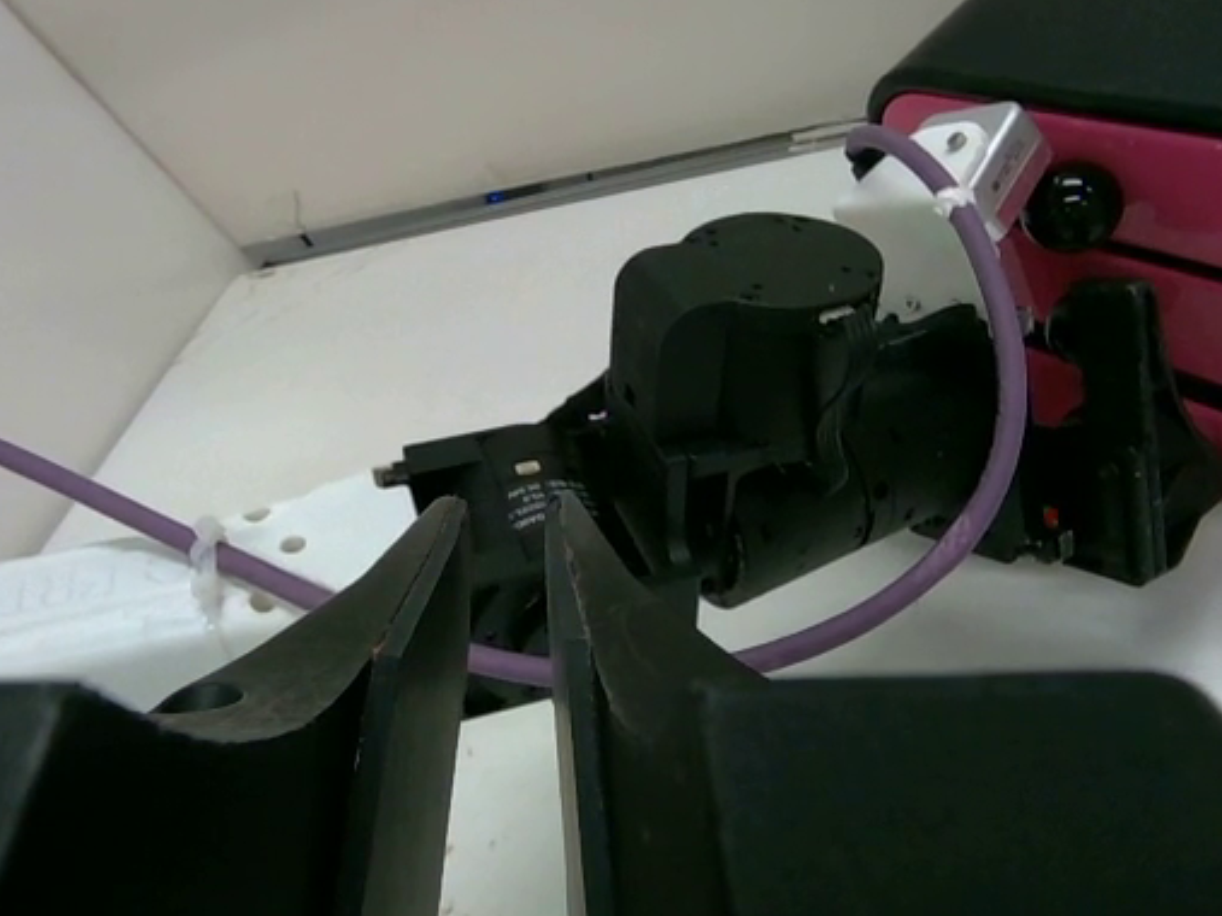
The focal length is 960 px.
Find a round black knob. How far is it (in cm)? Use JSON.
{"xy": [1076, 203], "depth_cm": 30.2}
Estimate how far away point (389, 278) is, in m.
0.844
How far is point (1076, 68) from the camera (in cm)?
30.5
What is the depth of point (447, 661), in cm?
11.4
